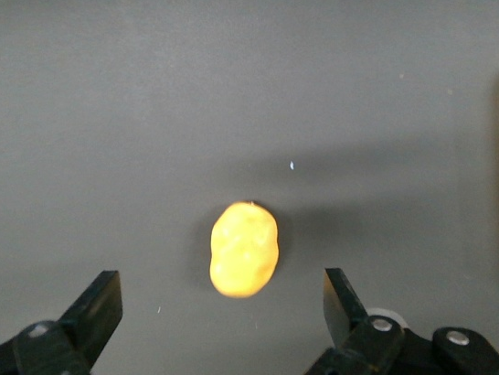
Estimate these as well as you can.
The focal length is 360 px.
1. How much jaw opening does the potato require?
Around 6.7 centimeters
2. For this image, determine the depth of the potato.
Around 33.4 centimeters
